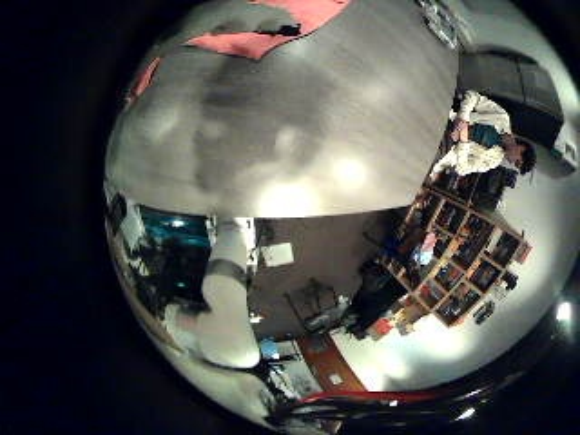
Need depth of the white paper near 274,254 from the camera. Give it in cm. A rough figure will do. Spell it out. One hundred sixteen centimetres.
